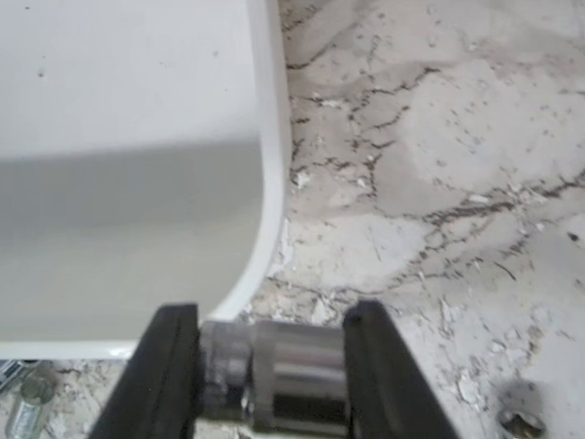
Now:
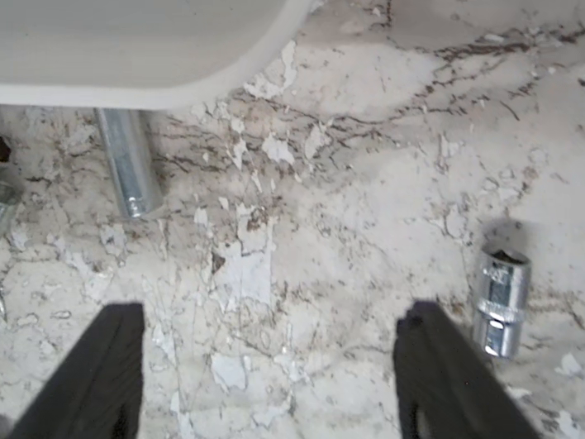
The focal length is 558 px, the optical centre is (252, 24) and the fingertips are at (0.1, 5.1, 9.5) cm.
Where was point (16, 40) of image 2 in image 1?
[33, 240]
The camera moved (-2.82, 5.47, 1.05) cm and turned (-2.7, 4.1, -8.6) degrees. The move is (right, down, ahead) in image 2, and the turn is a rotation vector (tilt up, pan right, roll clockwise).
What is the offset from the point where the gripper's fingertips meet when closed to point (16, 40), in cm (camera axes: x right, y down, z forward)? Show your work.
Match in image 1: (33, 240)
Lens distortion: small, but non-square pixels can throw off triangulation
Estimated depth ≈ 23.2 cm
Right of the camera = (x - centre x) × depth / focal length = (16 - 252) × 23.2 / 558 = -9.8 cm
Down from the camera = (y - centre y) × depth / focal length = (40 - 24) × 23.2 / 558 = 0.7 cm
From the fingertips = (right, down, depth) - fingertips = (-9.8, 0.7, 23.2) - (0.1, 5.1, 9.5) = (-9.9, -4.4, 13.7) cm
Between the fingers? no
